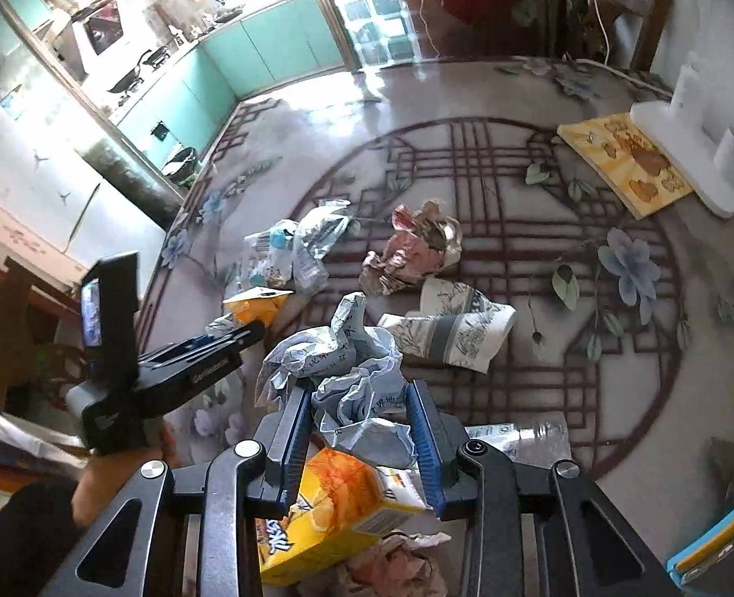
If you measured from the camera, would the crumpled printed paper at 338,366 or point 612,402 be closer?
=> Closer: the crumpled printed paper at 338,366
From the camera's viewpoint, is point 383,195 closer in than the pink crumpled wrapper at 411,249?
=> nope
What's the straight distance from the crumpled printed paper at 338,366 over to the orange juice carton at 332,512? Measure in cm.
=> Best guess: 8.8 cm.
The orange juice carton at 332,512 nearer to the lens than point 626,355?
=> yep
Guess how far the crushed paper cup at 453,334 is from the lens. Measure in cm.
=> It's 20.1 cm away.
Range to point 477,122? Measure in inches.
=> Close to 13.7 in.
